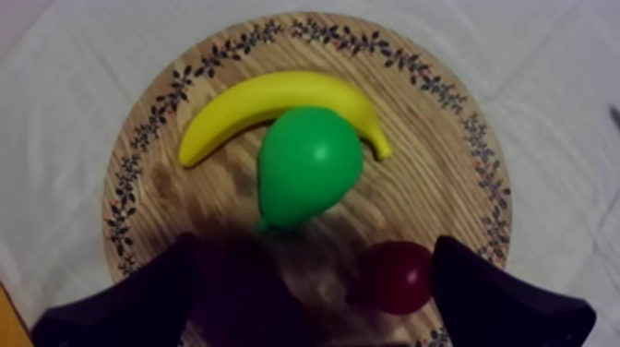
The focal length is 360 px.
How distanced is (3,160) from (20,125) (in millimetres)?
43

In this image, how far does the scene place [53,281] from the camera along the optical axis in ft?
0.833

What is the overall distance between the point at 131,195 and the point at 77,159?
0.257 feet

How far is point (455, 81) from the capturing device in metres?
0.279

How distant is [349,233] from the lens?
0.265 meters

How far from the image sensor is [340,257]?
261 millimetres

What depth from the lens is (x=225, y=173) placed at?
0.272m

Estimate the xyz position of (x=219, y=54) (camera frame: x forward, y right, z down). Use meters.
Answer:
(0.288, -0.078, -0.104)

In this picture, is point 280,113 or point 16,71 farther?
point 16,71

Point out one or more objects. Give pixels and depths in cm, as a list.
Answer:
- wooden board (435,166): 26.8 cm
- pear (307,175): 21.3 cm
- banana (276,96): 25.2 cm

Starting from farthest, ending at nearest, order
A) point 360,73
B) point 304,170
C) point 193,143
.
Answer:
point 360,73
point 193,143
point 304,170

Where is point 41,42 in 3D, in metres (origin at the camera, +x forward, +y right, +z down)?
(0.307, -0.314, -0.156)

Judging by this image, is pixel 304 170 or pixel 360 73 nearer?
pixel 304 170

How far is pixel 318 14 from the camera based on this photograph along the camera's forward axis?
0.298 m

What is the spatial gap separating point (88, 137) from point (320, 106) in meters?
0.213

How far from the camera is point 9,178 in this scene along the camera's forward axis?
10.77 inches

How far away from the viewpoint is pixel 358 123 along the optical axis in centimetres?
26.0

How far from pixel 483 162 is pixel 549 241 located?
3.78 inches
